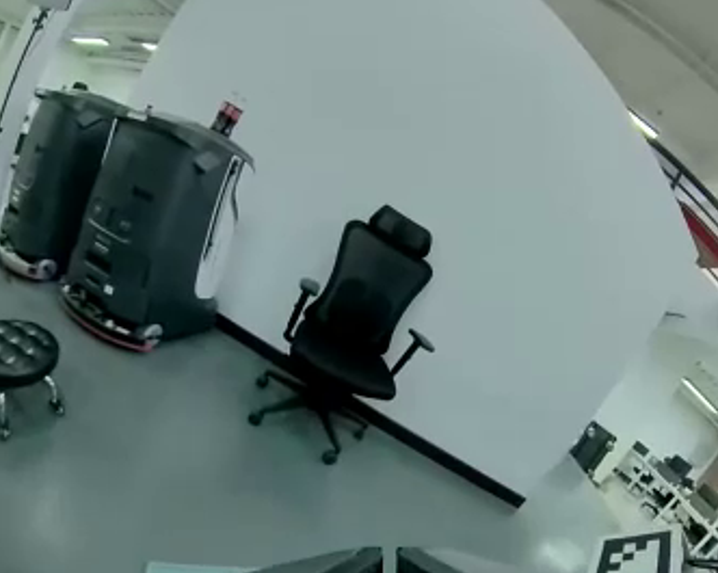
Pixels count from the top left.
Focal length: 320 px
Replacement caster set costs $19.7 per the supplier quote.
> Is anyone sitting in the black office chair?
No, the chair is empty.
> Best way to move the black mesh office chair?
Hold the backrest and roll it slowly.
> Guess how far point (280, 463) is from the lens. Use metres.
Around 1.23 m
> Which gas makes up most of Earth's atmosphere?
Nitrogen
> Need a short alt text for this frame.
Tilted view of an office chair against a wall
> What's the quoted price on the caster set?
$19.7
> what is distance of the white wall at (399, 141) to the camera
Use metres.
Around 1.87 m
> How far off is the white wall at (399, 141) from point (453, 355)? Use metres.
Around 1.26 m
